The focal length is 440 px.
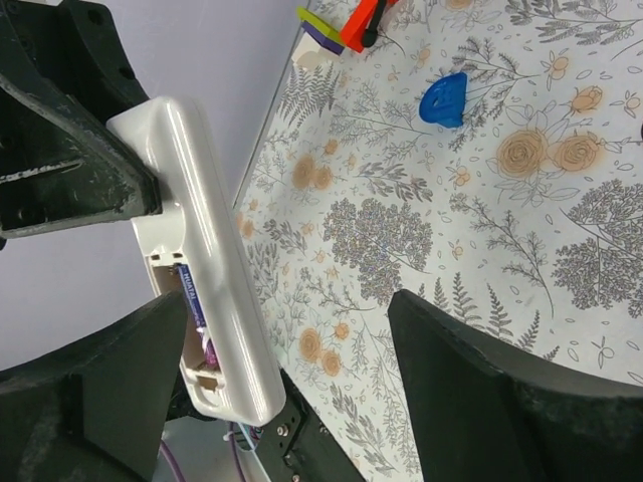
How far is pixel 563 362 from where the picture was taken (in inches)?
12.48

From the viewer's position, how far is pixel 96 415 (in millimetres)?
80

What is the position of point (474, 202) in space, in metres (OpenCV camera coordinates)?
(0.131, -0.033, 0.385)

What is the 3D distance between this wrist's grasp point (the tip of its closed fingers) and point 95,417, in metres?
0.077

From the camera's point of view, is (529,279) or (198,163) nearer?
(198,163)

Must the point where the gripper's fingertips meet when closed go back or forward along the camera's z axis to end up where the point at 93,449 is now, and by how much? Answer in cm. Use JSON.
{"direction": "back", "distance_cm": 7.0}

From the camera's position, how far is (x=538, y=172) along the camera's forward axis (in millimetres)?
349

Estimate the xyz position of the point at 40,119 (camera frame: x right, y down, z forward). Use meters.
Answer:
(-0.110, -0.048, 0.162)

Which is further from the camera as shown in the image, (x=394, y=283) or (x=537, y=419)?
(x=394, y=283)

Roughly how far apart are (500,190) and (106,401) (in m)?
0.351

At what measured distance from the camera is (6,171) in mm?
167

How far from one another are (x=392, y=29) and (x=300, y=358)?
0.392 metres

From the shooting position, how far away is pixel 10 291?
0.635 m

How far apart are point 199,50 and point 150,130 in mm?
560

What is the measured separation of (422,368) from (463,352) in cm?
2.7

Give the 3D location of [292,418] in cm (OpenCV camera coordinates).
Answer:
(-3.5, 21.0, 51.0)

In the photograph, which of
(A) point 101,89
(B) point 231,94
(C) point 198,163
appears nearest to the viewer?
(C) point 198,163

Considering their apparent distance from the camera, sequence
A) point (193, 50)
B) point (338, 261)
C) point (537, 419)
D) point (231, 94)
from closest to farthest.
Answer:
point (537, 419)
point (338, 261)
point (193, 50)
point (231, 94)

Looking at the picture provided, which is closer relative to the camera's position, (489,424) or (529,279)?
(489,424)

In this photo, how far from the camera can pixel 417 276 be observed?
1.372 ft

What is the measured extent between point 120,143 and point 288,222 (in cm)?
43.1

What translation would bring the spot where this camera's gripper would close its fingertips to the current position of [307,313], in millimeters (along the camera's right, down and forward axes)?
(-5, 68, 379)

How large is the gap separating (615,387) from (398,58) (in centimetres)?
46.0

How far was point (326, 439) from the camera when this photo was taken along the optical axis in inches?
18.76

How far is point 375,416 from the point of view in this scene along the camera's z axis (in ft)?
1.416

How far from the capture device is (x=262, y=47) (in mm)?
685

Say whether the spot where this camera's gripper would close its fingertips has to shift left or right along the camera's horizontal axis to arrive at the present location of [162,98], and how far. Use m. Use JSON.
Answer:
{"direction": "left", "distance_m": 0.042}
